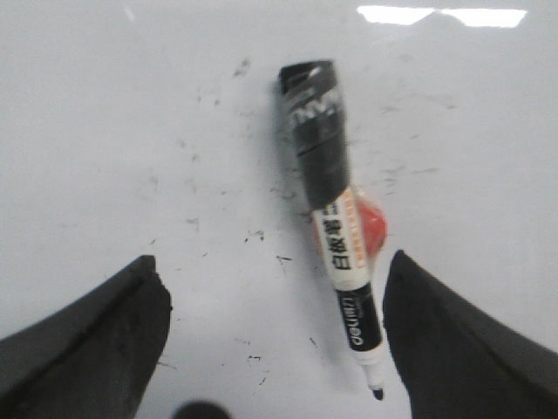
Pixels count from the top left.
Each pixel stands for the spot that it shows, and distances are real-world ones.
Euclidean distance the spot at pixel column 249, row 340 to the spot at pixel column 87, row 175	105 mm
the spot at pixel column 354, row 167 depth	173 mm
the spot at pixel column 203, row 91 depth (from camera)	166 mm
distance between the spot at pixel column 203, row 91 and the spot at pixel column 354, row 167	67 mm
spatial distance the spot at pixel column 332, row 276 to the spot at pixel column 159, row 326	74 mm
viewer distance to the spot at pixel column 159, row 326	112 mm
the spot at pixel column 375, row 207 depth (from camera)	175 mm
